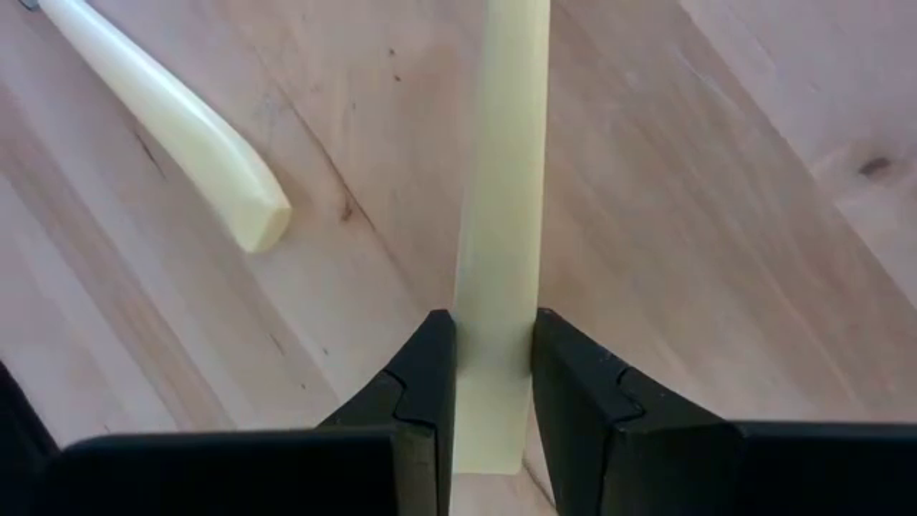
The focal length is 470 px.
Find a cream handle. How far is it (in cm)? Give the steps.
Pixel: (495, 307)
Endpoints: (462, 233), (539, 239)
Size in the image = √((539 - 462)² + (239 - 233)²) = 77 px
Real size ≈ 1.7 cm
Depth = focal length × real size / size in the image = 470 × 1.7 / 77 = 10.4 cm
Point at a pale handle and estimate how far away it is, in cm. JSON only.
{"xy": [224, 166], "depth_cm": 13.4}
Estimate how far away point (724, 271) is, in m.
0.102
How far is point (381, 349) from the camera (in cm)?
13.6
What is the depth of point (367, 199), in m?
0.129
